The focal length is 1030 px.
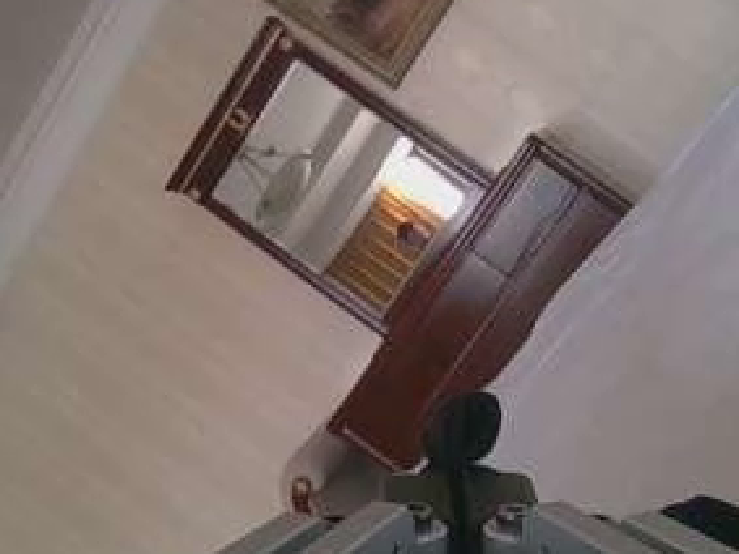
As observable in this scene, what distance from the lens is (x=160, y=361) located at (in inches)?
154.56

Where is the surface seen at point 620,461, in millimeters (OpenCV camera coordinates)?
(139, 102, 565)

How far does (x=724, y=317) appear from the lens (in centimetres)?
55.0

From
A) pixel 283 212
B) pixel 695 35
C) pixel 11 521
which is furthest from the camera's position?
pixel 11 521

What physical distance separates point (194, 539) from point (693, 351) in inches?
144.28

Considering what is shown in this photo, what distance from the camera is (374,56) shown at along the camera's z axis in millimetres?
3541

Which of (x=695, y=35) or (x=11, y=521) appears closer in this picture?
(x=695, y=35)

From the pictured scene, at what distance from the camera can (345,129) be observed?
3578 mm

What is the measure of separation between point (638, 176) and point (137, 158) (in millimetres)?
1810

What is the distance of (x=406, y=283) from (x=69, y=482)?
5.281ft

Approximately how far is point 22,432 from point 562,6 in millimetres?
2630

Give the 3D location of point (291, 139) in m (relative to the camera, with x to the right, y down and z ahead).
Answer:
(-0.275, -0.485, 3.628)

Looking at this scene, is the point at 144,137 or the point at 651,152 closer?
the point at 651,152

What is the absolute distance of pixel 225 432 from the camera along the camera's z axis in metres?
3.908

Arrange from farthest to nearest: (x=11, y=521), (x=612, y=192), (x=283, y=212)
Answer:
(x=11, y=521), (x=283, y=212), (x=612, y=192)

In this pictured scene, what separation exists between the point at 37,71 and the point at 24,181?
473mm

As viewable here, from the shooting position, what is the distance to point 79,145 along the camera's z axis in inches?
151.71

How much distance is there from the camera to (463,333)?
10.410 ft

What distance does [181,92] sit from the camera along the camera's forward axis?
3.733m

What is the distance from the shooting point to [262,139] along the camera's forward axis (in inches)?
143.69

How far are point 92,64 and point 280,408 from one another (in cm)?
144.7

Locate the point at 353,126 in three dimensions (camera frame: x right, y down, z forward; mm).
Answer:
(-53, -524, 3570)
